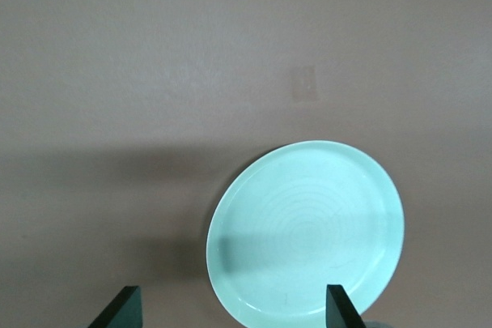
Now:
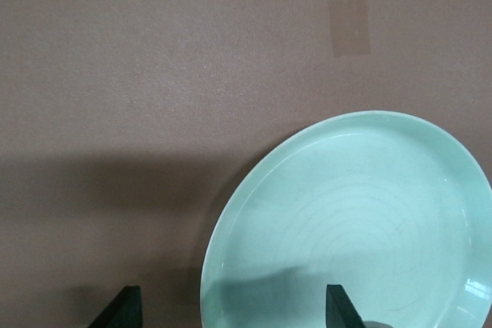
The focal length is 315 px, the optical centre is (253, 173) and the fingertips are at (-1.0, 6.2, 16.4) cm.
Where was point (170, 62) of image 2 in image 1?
[188, 110]
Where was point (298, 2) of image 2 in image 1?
[271, 68]
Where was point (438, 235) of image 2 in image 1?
[364, 219]
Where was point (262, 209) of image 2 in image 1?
[246, 199]
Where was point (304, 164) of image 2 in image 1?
[273, 171]
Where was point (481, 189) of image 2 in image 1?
[391, 191]
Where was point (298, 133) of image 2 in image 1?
[270, 152]
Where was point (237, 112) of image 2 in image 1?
[230, 139]
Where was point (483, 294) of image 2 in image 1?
[392, 258]
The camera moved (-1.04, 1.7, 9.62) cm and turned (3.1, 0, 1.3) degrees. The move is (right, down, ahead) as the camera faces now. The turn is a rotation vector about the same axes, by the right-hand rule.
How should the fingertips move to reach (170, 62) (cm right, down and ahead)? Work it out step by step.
Match in image 1: (188, 110)
Lens distortion: small
Without the rotation = (188, 110) rotated by (-3.1, 0, -1.3) degrees = (187, 129)
Shift in y = 129 - 62 = 67 px
Pixels from centre = 129 - 173 = -44 px
Depth = (focal length * move down - pixels from centre * move ahead) / shift = (315 * 1.7 - (-44) * 9.62) / 67 = (535.5 - (-423.28)) / 67 = 958.78 / 67 = 14.3 cm
Right of the camera = (x - centre x) * depth / focal length = (170 - 253) * 14.3 / 315 = -3.8 cm
Down from the camera = (y - centre y) * depth / focal length = (62 - 173) * 14.3 / 315 = -5.0 cm
Offset = (right, down, depth) - fingertips = (-3.8, -5.0, 14.3) - (-1.0, 6.2, 16.4) = (-2.8, -11.2, -2.1) cm
If I closed now, would that point be between the fingertips? no
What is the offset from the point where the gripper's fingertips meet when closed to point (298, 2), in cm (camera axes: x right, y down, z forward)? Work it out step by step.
Match in image 1: (271, 68)
Lens distortion: small
Without the rotation = (271, 68) rotated by (-3.1, 0, -1.3) degrees = (269, 86)
Shift in y = 86 - 2 = 84 px
Pixels from centre = 86 - 173 = -87 px
Depth = (focal length * move down - pixels from centre * move ahead) / shift = (315 * 1.7 - (-87) * 9.62) / 84 = (535.5 - (-836.94)) / 84 = 1372.44 / 84 = 16.3 cm
Right of the camera ~ 2.3 cm
Down from the camera ~ -9.0 cm
Offset = (right, down, depth) - fingertips = (2.3, -9.0, 16.3) - (-1.0, 6.2, 16.4) = (3.3, -15.2, -0.1) cm
If I closed now, would that point be between the fingertips? no
